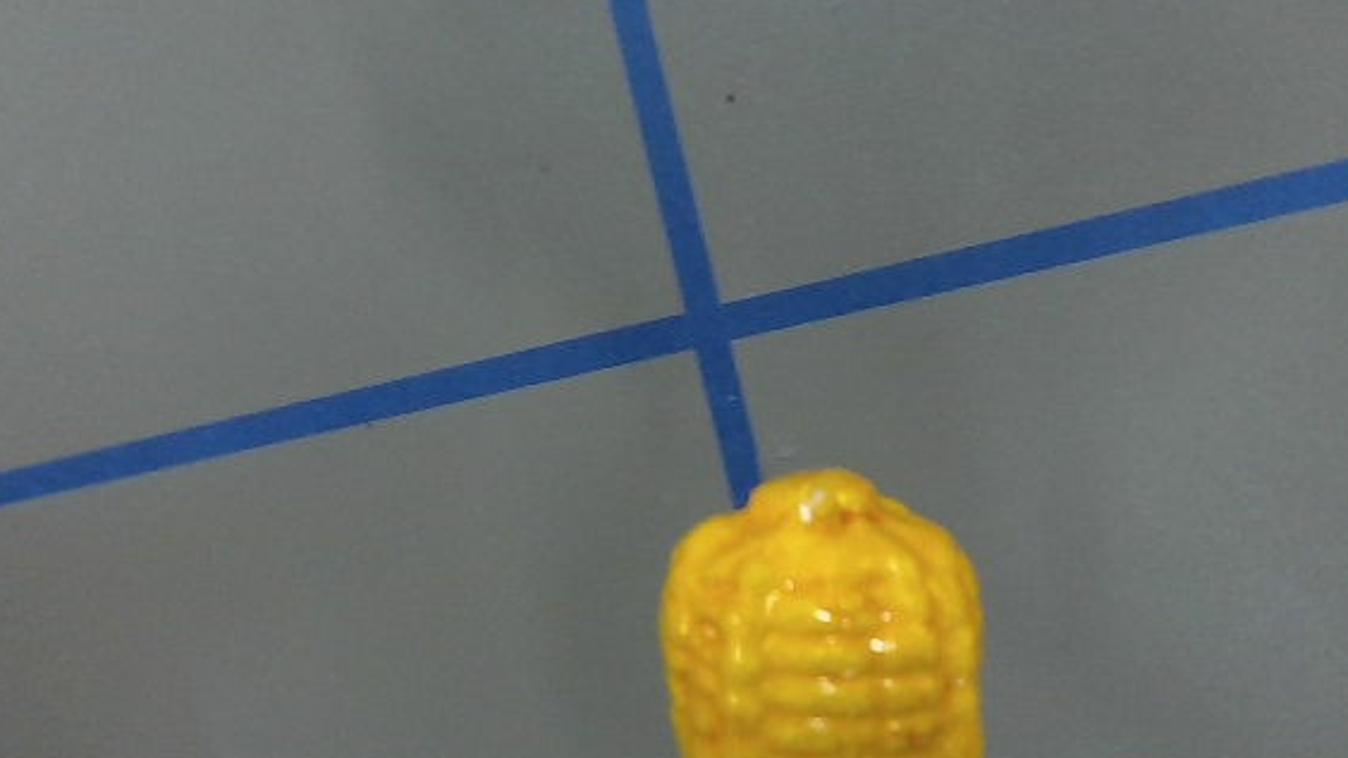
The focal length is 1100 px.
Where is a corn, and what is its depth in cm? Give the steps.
Position in the image: (818, 606)
Endpoints: (665, 659), (978, 659)
Span in pixels = 978 − 665 = 313 px
Real span ≈ 4.1 cm
Depth = focal length × real span ÷ span in pixels = 1100 × 4.1 ÷ 313 = 14.4 cm
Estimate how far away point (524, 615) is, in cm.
31.0
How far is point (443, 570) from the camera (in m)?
0.31
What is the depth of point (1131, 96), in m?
0.28
